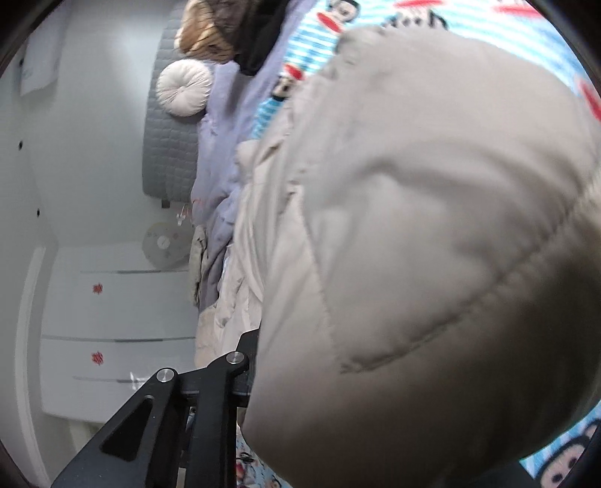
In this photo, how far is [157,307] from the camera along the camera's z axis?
2002 mm

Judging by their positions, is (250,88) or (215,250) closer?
(250,88)

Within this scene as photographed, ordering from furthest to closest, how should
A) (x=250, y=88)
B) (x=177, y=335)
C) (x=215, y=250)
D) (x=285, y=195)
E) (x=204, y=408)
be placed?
(x=177, y=335)
(x=215, y=250)
(x=250, y=88)
(x=285, y=195)
(x=204, y=408)

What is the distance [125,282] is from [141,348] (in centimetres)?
73.7

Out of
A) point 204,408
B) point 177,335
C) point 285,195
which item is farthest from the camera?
point 177,335

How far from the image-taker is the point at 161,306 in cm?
201.9

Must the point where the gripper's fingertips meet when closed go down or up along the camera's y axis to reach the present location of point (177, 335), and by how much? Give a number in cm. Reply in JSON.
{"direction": "down", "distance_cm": 72.6}

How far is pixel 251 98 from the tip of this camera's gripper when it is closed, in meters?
0.542

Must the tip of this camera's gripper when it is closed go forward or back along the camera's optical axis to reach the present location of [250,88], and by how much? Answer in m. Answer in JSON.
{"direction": "forward", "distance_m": 0.324}

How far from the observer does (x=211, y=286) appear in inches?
36.18

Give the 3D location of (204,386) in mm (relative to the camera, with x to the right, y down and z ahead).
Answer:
(-30, 43, 64)

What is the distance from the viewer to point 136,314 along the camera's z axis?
1853mm

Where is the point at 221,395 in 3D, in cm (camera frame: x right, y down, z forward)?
(-2.2, 4.3, 6.0)

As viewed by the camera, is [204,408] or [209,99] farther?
[209,99]

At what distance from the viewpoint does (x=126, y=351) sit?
158.5 cm

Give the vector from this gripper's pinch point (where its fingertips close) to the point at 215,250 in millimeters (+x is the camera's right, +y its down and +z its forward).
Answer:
(-275, -56, 640)

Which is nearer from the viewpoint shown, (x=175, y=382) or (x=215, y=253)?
(x=175, y=382)

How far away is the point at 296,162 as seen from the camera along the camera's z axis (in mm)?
92

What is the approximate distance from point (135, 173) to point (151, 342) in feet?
5.040

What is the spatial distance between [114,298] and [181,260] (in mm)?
875

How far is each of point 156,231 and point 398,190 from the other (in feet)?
8.179

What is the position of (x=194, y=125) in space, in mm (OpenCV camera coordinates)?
(-663, -874, 1253)

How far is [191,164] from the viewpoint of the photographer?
1473 millimetres

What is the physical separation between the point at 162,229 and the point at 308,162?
2420mm

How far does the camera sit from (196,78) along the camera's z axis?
3.025 ft

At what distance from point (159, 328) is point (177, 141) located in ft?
5.509

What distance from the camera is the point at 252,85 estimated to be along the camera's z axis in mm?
443
